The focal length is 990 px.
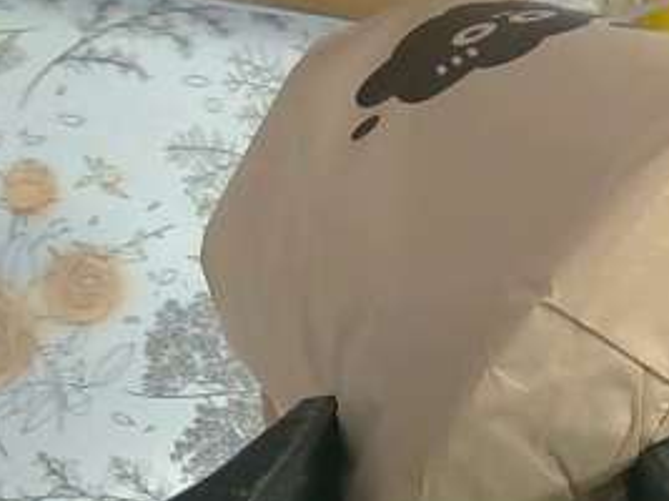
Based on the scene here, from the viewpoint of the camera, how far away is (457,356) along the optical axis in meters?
0.110

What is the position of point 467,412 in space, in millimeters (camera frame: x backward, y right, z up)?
(-107, 15, -18)

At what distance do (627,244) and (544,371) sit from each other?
0.017 m

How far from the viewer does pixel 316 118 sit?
0.168 meters

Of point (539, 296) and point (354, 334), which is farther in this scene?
point (354, 334)

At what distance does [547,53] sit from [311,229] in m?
0.044

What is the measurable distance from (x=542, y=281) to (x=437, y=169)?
0.032 m

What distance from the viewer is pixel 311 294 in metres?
0.148

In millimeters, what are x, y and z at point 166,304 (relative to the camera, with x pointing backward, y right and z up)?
(-394, -63, -21)

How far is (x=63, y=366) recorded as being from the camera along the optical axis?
36.8cm

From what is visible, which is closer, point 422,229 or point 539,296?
point 539,296

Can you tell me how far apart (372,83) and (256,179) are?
0.032 meters

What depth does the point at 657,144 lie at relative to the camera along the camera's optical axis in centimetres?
10.8

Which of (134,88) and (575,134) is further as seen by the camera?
(134,88)

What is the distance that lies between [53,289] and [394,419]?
273 mm

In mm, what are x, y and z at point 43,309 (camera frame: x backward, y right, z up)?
(-367, -101, -21)

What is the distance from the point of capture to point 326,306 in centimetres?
14.2

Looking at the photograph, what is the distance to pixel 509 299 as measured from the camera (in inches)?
4.25

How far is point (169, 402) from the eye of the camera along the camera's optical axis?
15.33 inches

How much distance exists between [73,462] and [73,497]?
12mm

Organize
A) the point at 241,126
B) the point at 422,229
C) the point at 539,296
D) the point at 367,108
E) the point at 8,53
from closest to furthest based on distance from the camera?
the point at 539,296 < the point at 422,229 < the point at 367,108 < the point at 8,53 < the point at 241,126

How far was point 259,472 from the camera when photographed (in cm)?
11.1

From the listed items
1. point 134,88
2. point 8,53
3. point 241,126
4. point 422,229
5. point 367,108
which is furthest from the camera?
point 241,126
